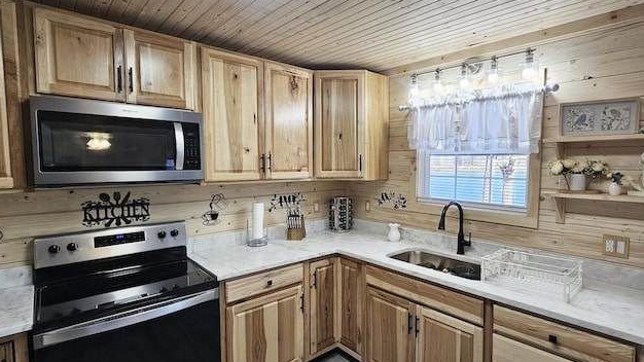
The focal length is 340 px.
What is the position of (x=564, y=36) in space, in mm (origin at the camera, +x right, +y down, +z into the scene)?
(1442, -860, 2007)

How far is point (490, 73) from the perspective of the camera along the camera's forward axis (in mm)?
2260

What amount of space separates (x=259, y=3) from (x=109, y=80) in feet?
2.93

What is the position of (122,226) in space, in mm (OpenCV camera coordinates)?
(-1267, 292, 2169)

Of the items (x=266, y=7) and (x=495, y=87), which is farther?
(x=495, y=87)

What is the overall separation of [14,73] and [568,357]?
9.31 ft

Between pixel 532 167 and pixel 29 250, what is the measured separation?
303 cm

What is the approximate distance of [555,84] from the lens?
1989 mm

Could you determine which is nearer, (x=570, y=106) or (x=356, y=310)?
(x=570, y=106)

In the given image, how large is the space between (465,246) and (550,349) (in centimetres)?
97

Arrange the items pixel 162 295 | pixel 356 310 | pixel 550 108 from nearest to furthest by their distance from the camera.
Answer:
pixel 162 295
pixel 550 108
pixel 356 310

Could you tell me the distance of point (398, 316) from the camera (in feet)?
7.30

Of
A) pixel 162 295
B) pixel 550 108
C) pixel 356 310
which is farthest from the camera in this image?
pixel 356 310

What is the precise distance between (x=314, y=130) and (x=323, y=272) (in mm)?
1138

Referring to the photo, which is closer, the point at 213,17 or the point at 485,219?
the point at 213,17

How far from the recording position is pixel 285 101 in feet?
8.50

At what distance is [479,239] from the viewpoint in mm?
2453

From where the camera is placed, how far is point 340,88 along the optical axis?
280cm

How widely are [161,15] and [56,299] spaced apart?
1574 millimetres

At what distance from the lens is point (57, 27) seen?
1.66 m

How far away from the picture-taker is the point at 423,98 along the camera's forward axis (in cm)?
267

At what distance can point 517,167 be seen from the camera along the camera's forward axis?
7.57 ft

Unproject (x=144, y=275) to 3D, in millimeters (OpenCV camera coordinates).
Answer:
(-1071, 568, 2055)
